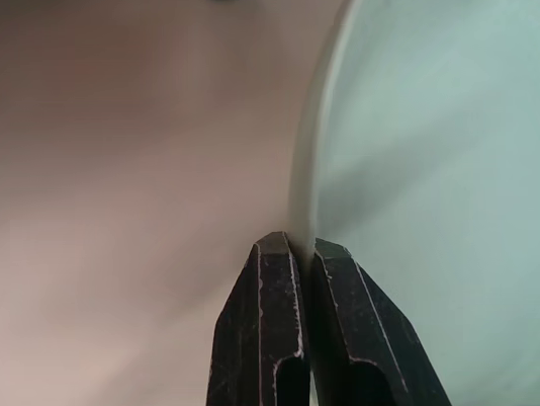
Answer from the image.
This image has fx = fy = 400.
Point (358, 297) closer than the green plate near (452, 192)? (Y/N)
Y
